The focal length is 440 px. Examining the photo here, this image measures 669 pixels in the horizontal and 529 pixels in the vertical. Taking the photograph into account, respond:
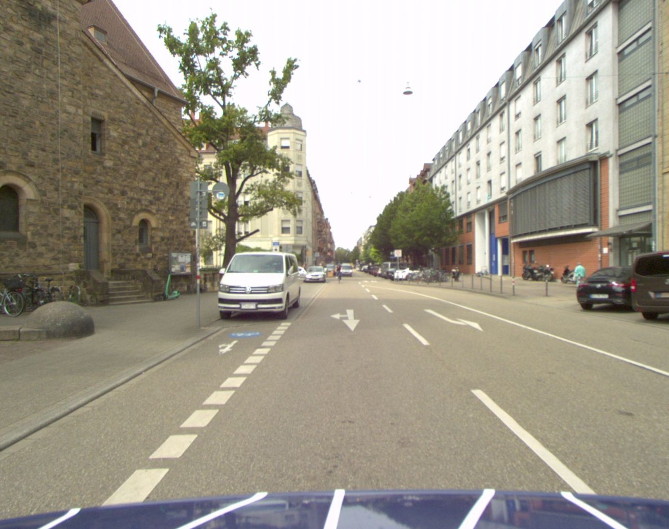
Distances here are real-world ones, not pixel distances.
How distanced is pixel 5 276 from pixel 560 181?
28.5 m

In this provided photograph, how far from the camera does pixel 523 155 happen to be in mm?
35717

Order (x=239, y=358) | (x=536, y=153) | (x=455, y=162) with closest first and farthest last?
(x=239, y=358) < (x=536, y=153) < (x=455, y=162)

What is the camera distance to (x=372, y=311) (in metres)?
15.6

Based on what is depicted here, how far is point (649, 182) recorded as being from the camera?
21.3 meters

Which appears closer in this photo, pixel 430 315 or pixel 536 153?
pixel 430 315

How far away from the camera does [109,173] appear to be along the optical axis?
57.2 feet

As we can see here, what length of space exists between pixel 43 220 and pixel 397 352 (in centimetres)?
1224

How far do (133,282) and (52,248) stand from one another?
10.3 ft

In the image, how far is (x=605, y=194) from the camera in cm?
2444

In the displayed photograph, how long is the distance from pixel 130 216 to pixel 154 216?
1.29 metres

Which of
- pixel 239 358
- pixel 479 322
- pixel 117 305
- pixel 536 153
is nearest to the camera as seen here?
pixel 239 358

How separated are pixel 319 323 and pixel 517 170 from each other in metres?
30.8

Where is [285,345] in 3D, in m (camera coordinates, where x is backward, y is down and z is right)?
(-9.17, 1.69, -1.00)

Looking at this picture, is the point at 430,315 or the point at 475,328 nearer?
the point at 475,328

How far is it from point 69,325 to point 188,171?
44.1ft

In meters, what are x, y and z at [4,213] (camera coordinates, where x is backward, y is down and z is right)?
(-13.48, -1.51, -9.92)

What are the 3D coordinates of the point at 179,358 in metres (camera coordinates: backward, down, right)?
(-8.12, 1.73, -2.83)

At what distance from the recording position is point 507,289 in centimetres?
2558

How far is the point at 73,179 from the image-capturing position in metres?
15.0

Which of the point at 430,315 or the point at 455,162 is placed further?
the point at 455,162

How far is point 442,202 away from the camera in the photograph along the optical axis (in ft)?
170

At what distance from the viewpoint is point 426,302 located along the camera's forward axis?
1939cm
